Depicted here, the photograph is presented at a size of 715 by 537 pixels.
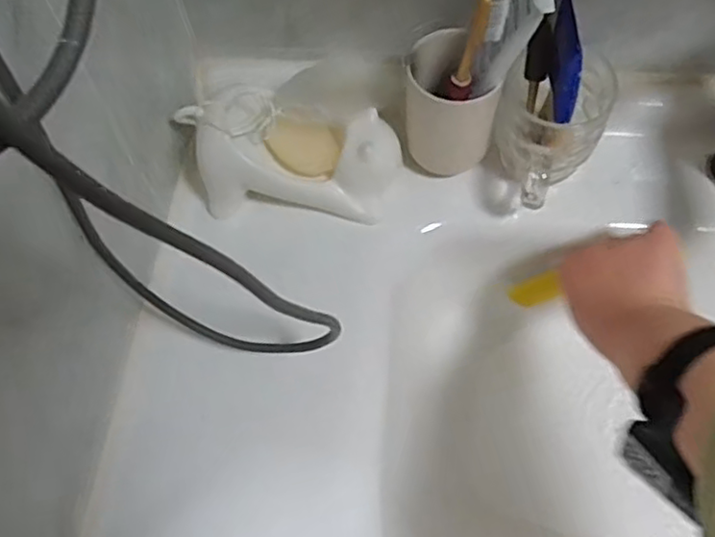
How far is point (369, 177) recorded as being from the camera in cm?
49.3

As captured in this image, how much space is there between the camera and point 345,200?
1.684 ft

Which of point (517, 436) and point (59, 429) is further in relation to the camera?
point (517, 436)

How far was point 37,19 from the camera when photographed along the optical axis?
334 mm

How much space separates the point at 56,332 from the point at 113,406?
3.42 inches

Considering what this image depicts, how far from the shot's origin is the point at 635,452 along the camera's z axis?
0.39 meters

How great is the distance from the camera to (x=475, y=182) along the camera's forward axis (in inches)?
21.09

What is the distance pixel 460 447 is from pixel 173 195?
31.9 centimetres

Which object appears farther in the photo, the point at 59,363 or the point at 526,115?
the point at 526,115

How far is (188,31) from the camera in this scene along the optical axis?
0.54m

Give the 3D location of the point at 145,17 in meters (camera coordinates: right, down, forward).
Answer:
(-0.150, -0.178, 0.467)

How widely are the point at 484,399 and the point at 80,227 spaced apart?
15.03 inches

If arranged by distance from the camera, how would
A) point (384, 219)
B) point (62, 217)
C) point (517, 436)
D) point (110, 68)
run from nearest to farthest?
point (62, 217), point (110, 68), point (384, 219), point (517, 436)

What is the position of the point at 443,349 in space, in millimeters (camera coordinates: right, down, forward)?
(76, 71, 569)

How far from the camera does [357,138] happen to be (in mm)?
487

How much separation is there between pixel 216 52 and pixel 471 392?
0.37 meters

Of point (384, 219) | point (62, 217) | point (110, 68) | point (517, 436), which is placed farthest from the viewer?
point (517, 436)

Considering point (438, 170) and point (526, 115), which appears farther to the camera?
point (438, 170)

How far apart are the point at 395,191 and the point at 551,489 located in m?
0.31

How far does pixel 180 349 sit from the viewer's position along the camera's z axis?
0.47 meters

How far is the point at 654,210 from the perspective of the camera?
0.53 m

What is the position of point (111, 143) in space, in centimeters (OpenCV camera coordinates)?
(-15.6, -7.9, 41.9)

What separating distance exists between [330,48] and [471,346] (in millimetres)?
290
